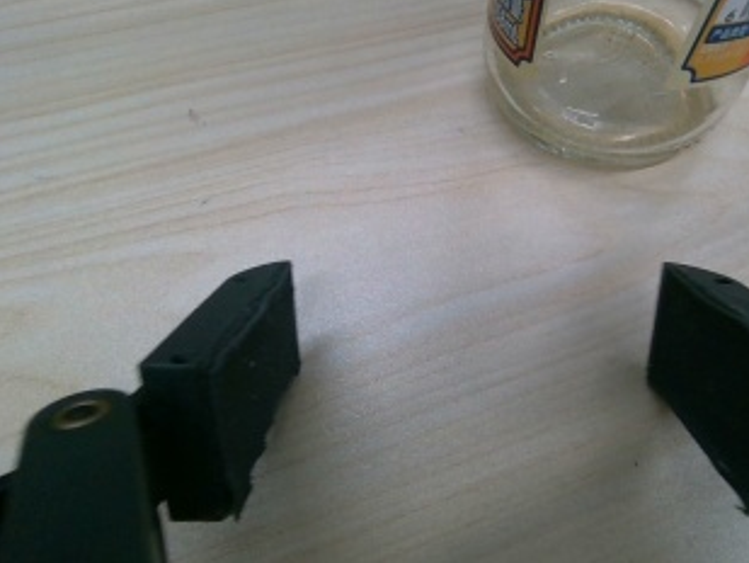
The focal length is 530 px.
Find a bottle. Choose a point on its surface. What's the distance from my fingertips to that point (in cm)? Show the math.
Where the fingertips would meet: at (476, 306), depth ≈ 11.4 cm
Bottle: at (621, 59), depth ≈ 14.5 cm
Forward = object depth - fingertip depth = 14.5 - 11.4 = 3.1 cm
Right of the fingertips ≈ 4.3 cm
Down from the fingertips ≈ -6.6 cm
Straight-line distance = √(forward² + right² + down²) = √(3.1² + 4.3² + (-6.6)²) = 8.5 cm
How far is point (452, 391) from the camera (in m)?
0.103
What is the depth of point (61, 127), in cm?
13.6
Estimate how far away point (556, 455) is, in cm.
9.7
